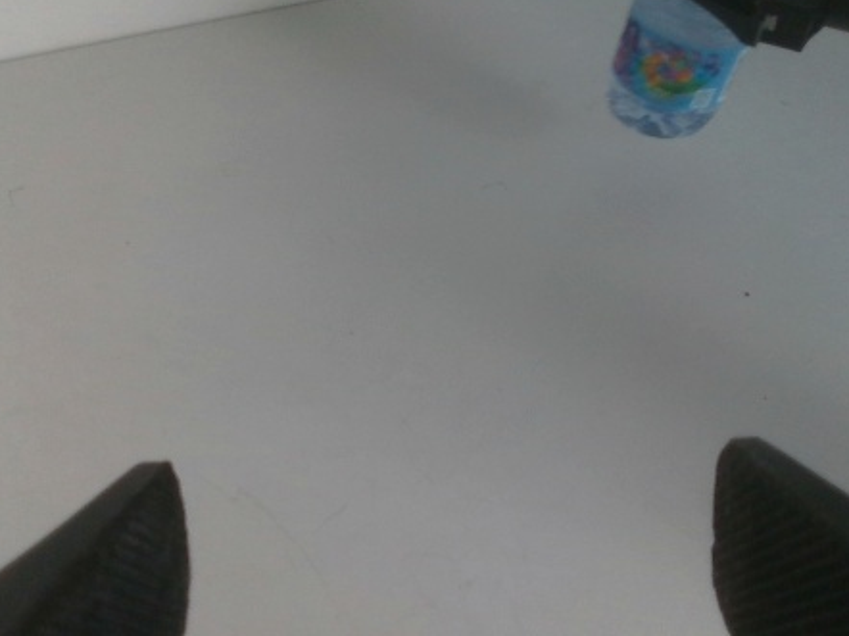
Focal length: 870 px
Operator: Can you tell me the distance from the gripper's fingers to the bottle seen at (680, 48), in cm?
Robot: 35.7 cm
